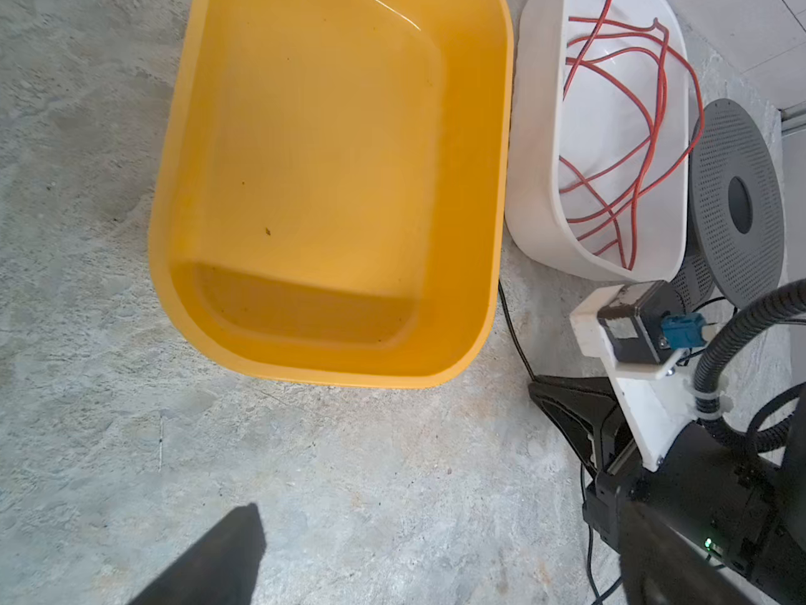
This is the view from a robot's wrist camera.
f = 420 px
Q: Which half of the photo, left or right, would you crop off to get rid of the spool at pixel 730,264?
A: right
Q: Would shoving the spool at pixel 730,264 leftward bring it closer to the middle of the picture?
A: yes
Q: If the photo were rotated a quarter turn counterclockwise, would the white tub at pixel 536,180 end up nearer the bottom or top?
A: top
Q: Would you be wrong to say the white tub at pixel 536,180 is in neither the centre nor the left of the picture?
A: no
